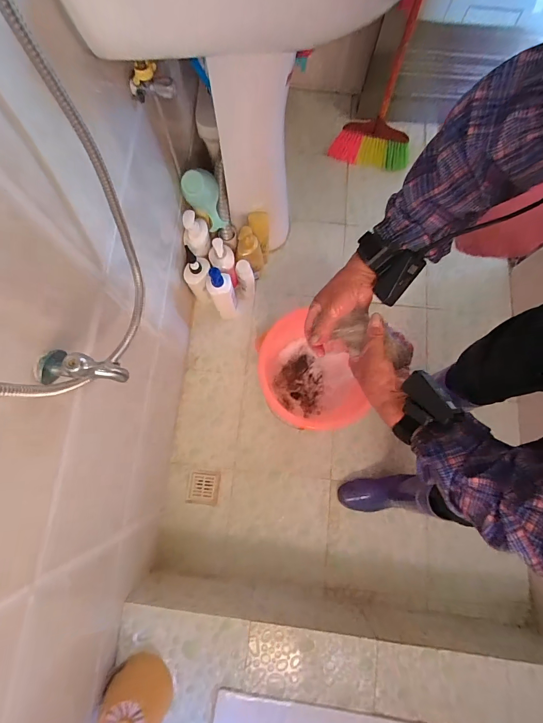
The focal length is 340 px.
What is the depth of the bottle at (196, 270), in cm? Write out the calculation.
Edges: (185, 246), (207, 300)
True span ≈ 16.8 cm
Apparent span = √((207 − 185)² + (300 − 246)²) = 58 px
Distance = focal length × true span ÷ apparent span = 340 × 16.8 ÷ 58 = 98.5 cm
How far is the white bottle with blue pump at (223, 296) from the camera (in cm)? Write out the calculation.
Edges: (213, 267), (229, 319)
True span ≈ 15.6 cm
Apparent span = √((229 − 213)² + (319 − 267)²) = 54 px
Distance = focal length × true span ÷ apparent span = 340 × 15.6 ÷ 54 = 98.2 cm
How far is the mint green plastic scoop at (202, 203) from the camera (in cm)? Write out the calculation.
Edges: (192, 169), (217, 231)
True span ≈ 17.2 cm
Apparent span = √((217 − 192)² + (231 − 169)²) = 67 px
Distance = focal length × true span ÷ apparent span = 340 × 17.2 ÷ 67 = 87.3 cm
